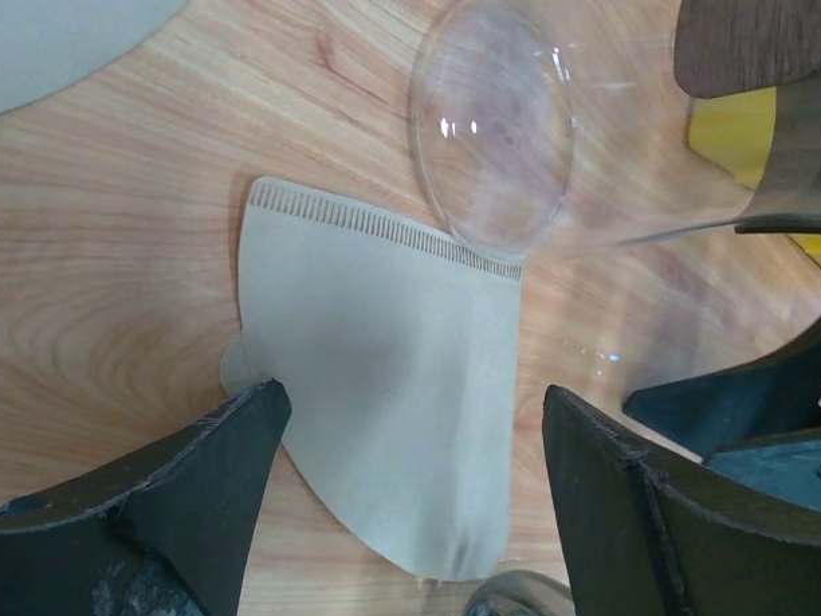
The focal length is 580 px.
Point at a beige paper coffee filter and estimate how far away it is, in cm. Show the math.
Pixel: (396, 349)
Edges: (353, 533), (398, 216)
Apparent size = sqrt((398 - 353)^2 + (533 - 216)^2) = 320 px
Actual size: about 9.8 cm
Distance = focal length * actual size / apparent size = 580 * 9.8 / 320 = 17.8 cm
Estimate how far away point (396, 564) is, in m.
0.191
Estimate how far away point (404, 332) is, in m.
0.183
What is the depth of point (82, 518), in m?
0.066
